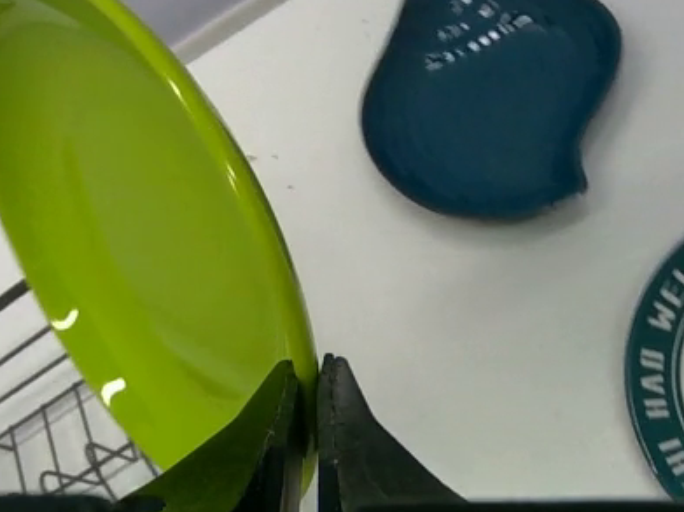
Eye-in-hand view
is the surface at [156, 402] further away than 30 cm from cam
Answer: no
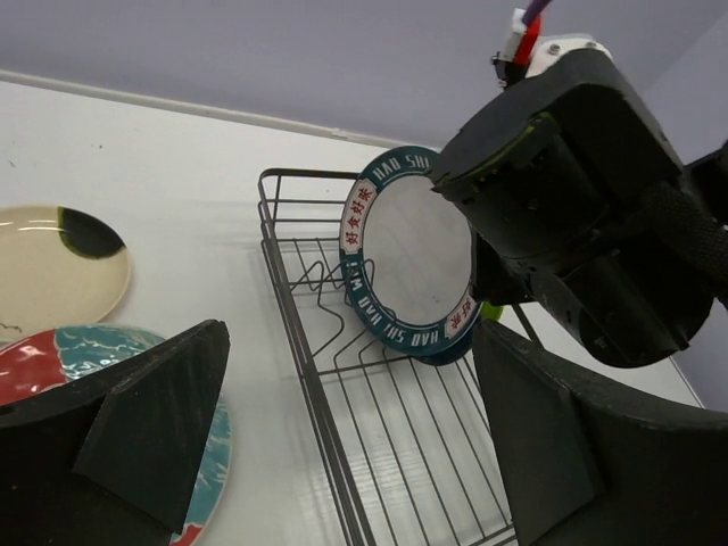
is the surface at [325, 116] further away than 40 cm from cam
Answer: yes
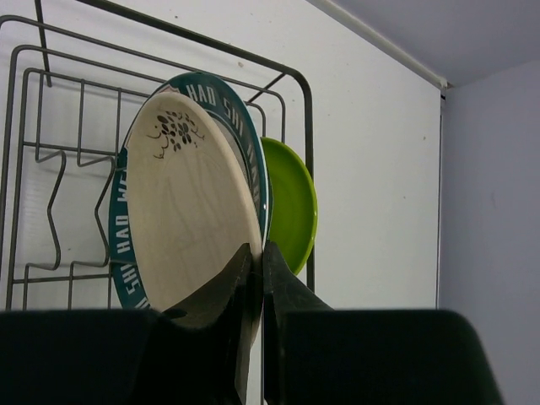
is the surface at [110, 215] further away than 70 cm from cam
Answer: no
